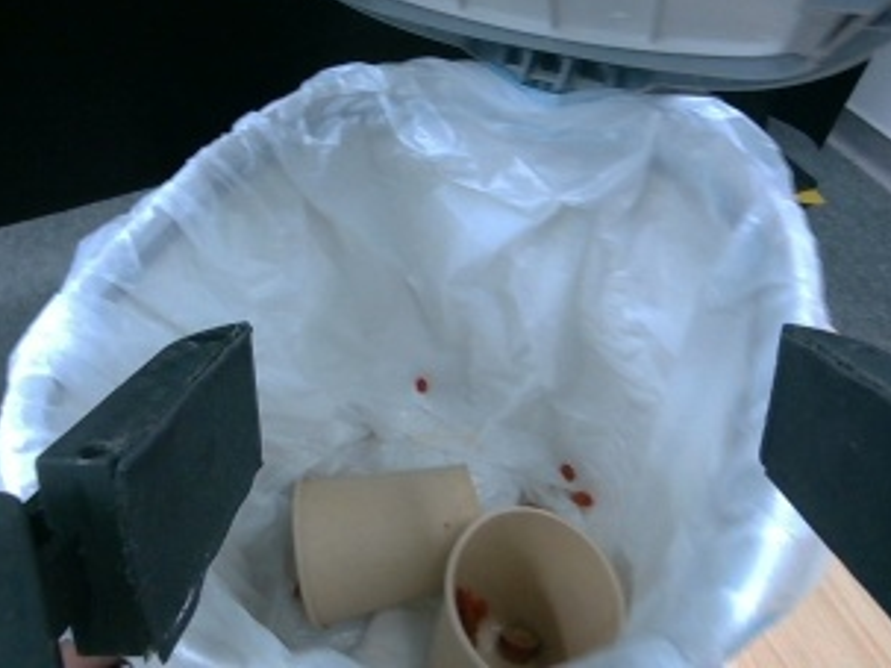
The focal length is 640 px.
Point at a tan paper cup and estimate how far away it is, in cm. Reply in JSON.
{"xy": [380, 525], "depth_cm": 29.4}
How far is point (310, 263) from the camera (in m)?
0.27
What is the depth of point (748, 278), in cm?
18.9
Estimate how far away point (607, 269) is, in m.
0.26
